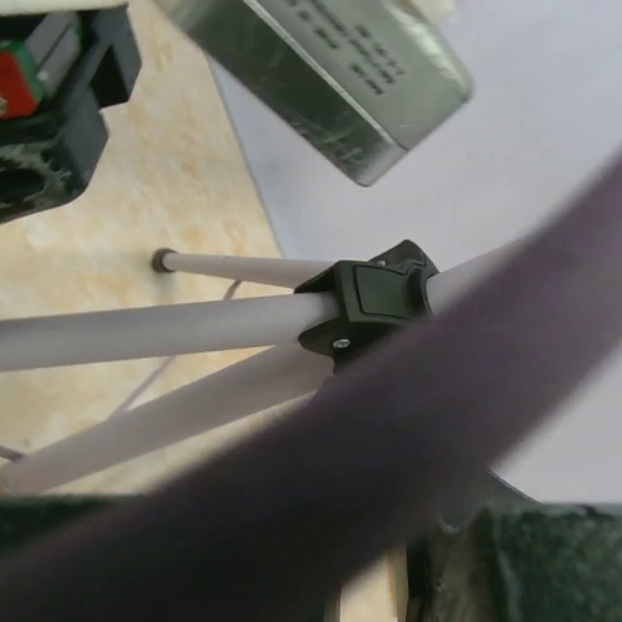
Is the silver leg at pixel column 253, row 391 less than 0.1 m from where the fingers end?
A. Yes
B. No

A

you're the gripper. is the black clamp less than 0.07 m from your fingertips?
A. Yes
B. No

A

